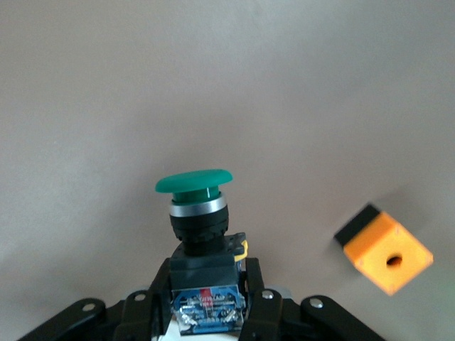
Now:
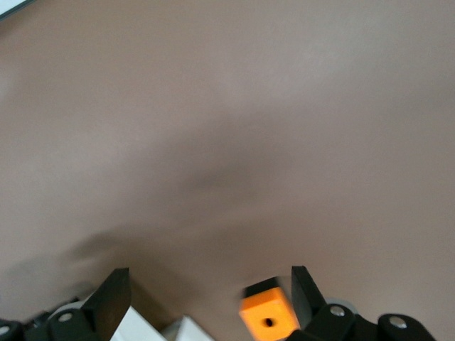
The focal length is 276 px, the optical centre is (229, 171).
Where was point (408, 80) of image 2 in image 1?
out of view
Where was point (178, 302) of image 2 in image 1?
hidden
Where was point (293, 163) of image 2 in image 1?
[350, 34]
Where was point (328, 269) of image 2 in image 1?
[431, 166]
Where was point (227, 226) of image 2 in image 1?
[285, 164]
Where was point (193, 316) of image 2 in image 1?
hidden
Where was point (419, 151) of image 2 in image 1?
out of view
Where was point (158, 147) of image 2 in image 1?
[152, 88]
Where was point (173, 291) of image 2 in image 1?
hidden
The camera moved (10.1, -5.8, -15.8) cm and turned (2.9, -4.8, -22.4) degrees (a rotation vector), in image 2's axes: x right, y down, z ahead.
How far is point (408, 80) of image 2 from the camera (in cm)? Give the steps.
Match in image 1: out of view, so can't triangulate
Depth by eye ≈ 40.0 cm
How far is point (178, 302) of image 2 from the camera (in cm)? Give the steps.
Match in image 1: hidden, so can't triangulate
Depth by eye ≈ 57.1 cm
